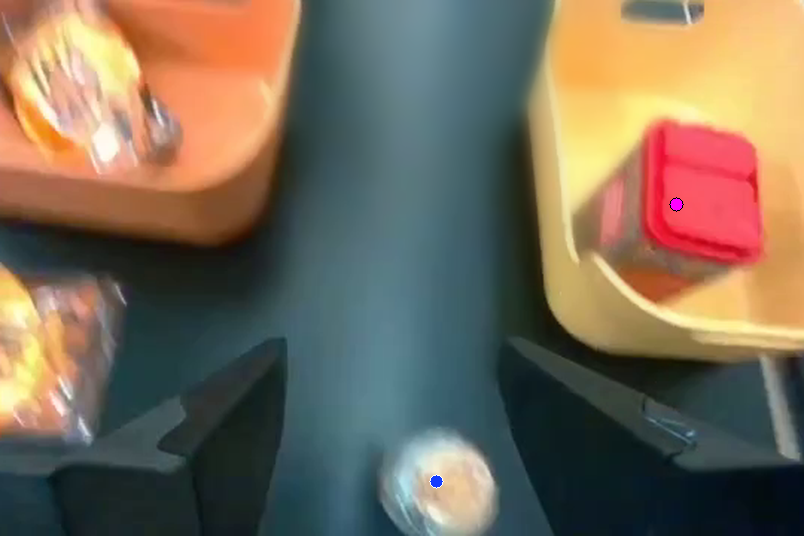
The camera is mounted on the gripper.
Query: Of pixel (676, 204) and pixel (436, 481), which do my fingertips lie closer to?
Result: pixel (436, 481)
